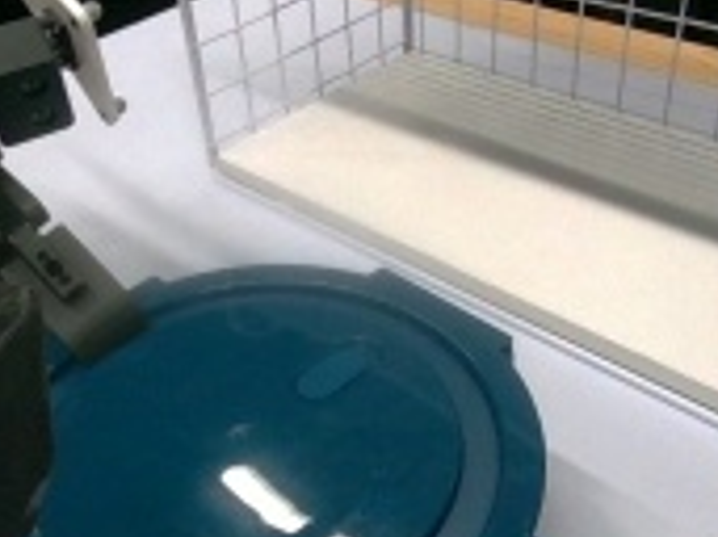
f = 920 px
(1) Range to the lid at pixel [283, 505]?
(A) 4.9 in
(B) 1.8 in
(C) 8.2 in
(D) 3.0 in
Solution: C
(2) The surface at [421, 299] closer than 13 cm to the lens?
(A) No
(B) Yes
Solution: A
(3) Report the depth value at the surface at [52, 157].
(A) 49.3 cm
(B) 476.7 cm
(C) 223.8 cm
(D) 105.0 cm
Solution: A
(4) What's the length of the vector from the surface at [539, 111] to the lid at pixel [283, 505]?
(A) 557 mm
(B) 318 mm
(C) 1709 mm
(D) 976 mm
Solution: B
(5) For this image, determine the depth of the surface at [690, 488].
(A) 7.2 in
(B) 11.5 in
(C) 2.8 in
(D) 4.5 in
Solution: B
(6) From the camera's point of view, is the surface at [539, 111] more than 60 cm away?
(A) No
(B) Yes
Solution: A
